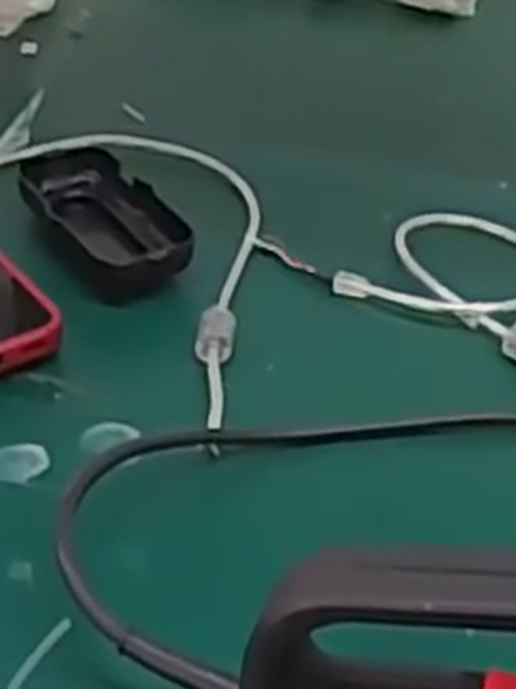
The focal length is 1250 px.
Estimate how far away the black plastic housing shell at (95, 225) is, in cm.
61.8
